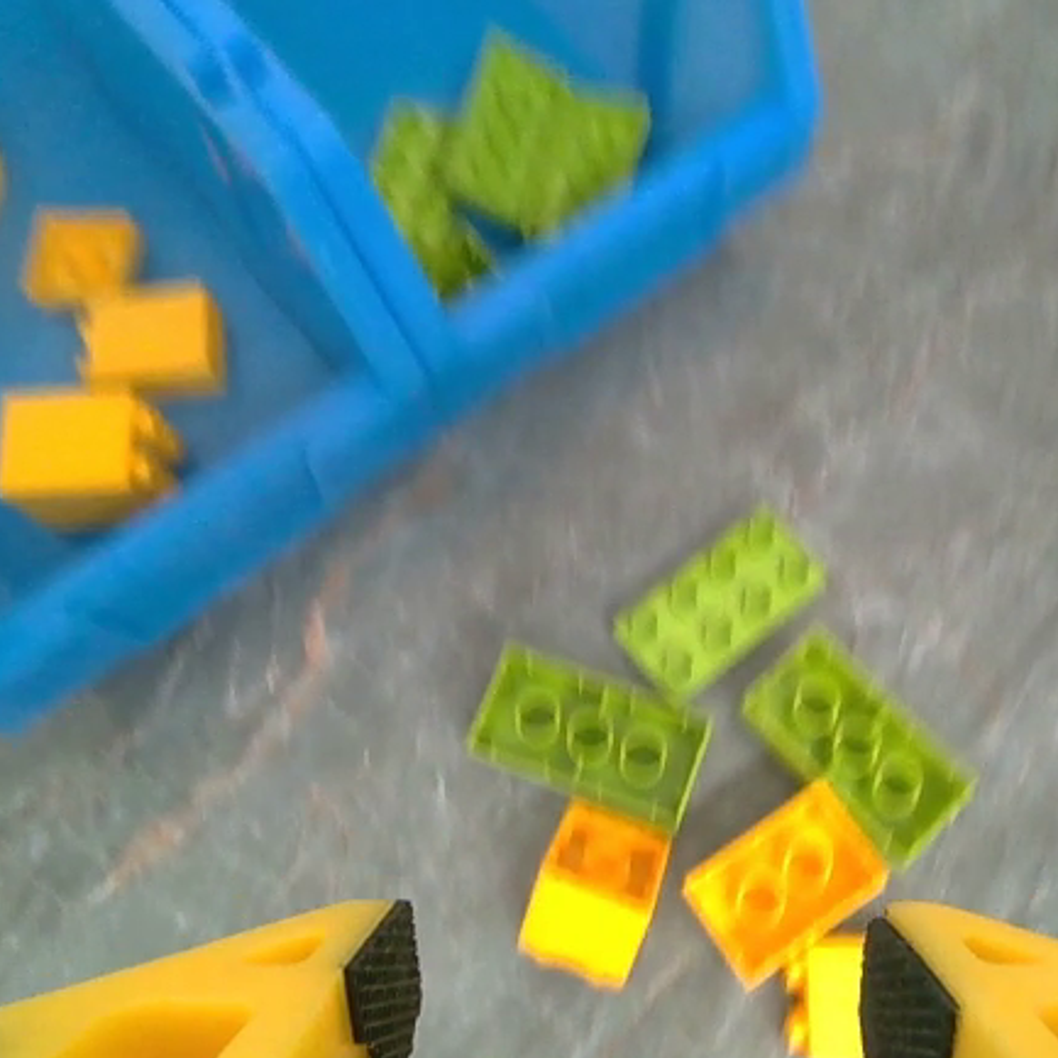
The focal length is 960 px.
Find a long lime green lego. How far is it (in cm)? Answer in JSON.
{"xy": [744, 587], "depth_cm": 30.2}
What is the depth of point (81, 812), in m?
0.28
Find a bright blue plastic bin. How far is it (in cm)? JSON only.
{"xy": [201, 116], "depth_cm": 23.5}
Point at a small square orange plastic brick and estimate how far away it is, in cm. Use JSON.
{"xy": [802, 868], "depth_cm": 26.7}
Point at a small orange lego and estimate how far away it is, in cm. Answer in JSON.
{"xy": [597, 890], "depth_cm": 25.8}
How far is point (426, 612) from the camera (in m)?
0.31
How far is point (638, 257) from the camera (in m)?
0.30
